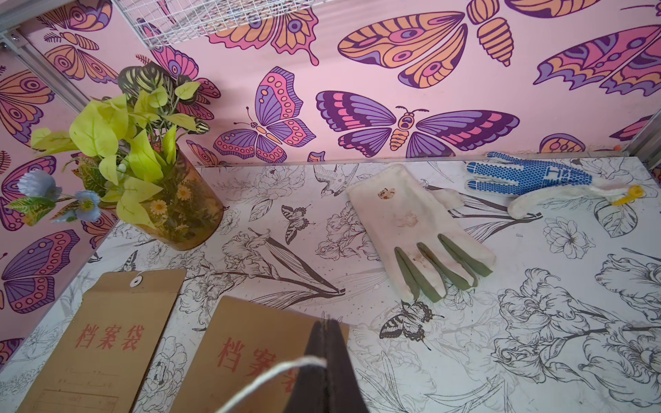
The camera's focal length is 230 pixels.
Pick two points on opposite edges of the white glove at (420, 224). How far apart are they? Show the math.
Physical size ≈ 22.8 cm
Edges: (391, 166), (447, 277)
Size in the image = sqrt((447 - 391)^2 + (277 - 166)^2) = 124 px
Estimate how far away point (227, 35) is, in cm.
42.0
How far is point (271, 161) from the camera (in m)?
0.64
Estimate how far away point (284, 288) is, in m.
0.41
